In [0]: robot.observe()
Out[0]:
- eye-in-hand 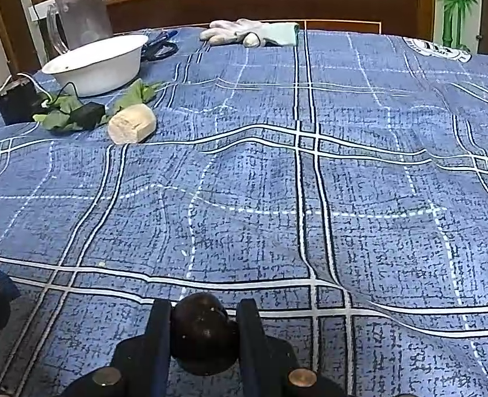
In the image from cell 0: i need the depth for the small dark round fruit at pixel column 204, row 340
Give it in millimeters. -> 101 mm.
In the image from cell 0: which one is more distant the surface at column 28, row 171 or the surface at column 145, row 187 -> The surface at column 28, row 171.
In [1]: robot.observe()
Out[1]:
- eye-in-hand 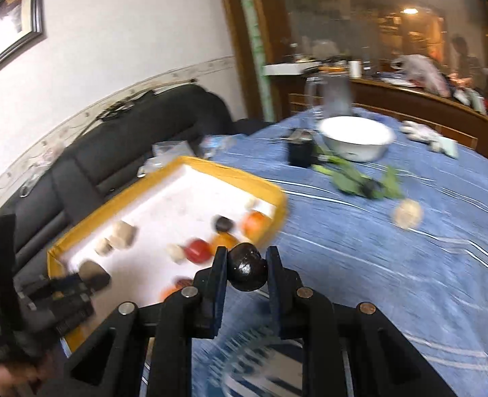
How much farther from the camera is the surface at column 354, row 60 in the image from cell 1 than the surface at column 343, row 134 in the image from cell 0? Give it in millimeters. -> 494 mm.
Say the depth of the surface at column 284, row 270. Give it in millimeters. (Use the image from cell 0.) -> 184 mm.
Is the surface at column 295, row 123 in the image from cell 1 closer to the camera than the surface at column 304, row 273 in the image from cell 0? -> Nope.
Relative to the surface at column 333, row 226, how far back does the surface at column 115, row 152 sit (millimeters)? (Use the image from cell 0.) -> 78 mm.
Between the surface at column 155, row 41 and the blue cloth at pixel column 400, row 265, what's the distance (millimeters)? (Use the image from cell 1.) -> 1480 mm.
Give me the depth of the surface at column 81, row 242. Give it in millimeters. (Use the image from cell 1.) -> 261 mm.
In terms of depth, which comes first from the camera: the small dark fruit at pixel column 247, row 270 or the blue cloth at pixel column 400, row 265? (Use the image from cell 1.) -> The small dark fruit.
